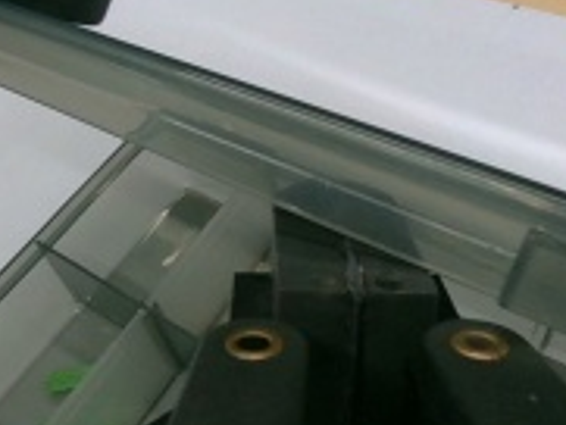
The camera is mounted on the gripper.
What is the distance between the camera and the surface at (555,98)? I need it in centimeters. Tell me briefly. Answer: 27.7 cm, roughly.
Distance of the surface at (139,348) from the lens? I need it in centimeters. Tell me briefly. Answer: 19.7 cm from the camera.
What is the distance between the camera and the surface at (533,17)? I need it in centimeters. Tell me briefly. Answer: Around 30.8 cm.
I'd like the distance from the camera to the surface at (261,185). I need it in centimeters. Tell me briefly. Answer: Close to 9.5 cm.
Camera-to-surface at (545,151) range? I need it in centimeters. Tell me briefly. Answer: About 26.2 cm from the camera.
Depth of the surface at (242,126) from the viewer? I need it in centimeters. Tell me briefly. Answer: It's 9.4 cm away.
